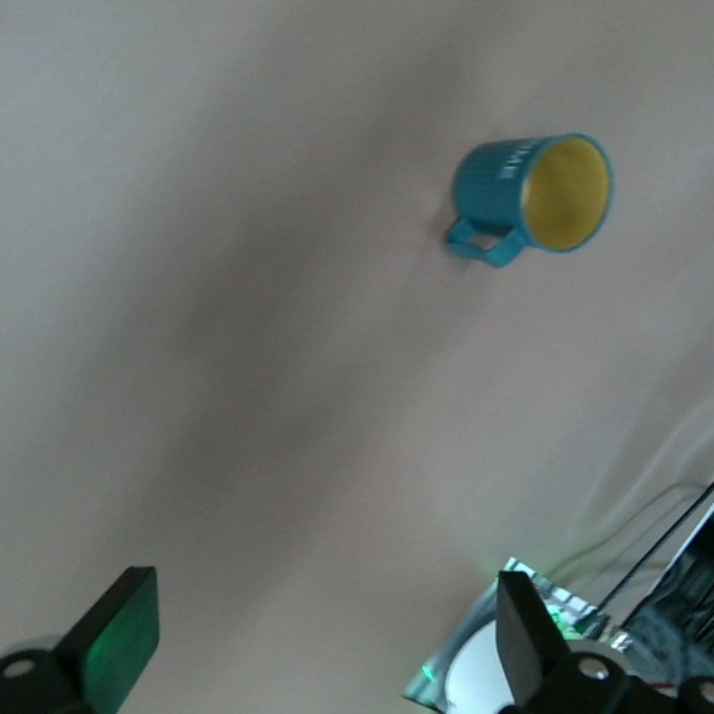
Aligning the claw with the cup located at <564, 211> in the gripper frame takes 157 millimeters to the right and 151 millimeters up.
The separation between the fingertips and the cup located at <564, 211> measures 351 millimeters.
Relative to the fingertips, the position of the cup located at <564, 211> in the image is higher.
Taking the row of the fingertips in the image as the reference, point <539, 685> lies below it.
